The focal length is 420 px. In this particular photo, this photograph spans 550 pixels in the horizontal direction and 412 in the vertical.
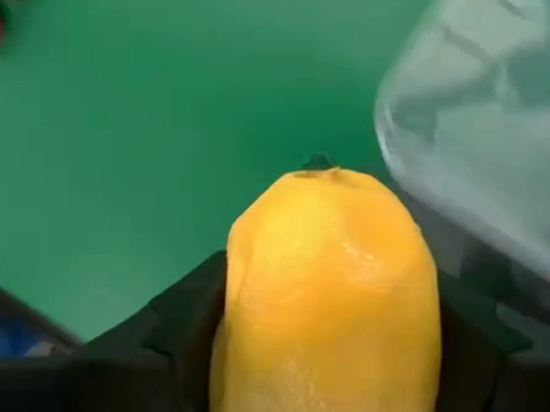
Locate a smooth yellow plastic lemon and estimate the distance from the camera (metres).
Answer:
(329, 307), 0.073 metres

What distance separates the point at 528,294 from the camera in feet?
0.727

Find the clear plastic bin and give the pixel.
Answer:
(544,133)

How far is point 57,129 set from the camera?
0.819 ft

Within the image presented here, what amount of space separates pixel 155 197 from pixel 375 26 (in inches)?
6.20

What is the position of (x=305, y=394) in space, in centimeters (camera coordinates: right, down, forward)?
(0.5, 3.2, 7.2)

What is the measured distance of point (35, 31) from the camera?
233 millimetres

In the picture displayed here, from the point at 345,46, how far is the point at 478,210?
109 millimetres

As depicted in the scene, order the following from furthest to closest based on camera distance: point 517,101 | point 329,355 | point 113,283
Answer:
point 113,283 → point 517,101 → point 329,355

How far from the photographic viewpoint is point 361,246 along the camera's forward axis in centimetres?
7.6

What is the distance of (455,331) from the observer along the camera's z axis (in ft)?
0.237

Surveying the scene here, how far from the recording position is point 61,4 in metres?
0.227

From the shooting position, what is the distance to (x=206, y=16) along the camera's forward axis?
219 mm

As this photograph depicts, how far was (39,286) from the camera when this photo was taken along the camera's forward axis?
285mm

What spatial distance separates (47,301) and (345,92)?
0.242 metres

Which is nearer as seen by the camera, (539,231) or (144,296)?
(539,231)

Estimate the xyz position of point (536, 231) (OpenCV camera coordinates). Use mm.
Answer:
(139, 13, 222)

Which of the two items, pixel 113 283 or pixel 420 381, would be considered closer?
pixel 420 381

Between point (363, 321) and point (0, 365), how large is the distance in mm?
54
